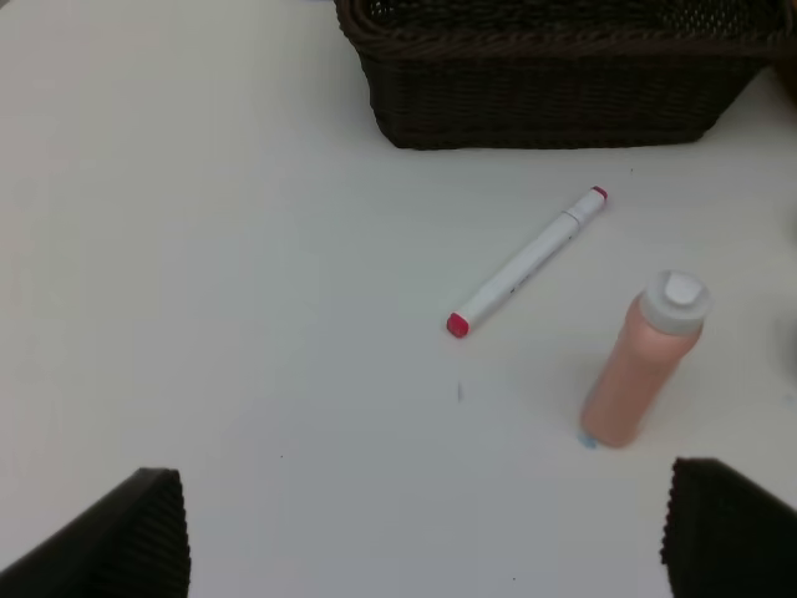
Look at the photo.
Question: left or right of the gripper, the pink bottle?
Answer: right

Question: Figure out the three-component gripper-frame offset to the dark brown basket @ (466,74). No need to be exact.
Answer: right: 1in / up: 1in / forward: 14in

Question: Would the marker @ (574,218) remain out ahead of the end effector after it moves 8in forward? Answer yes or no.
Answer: yes

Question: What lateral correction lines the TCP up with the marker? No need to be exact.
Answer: right: 4in

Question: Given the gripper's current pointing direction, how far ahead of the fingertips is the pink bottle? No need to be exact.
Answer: 8in

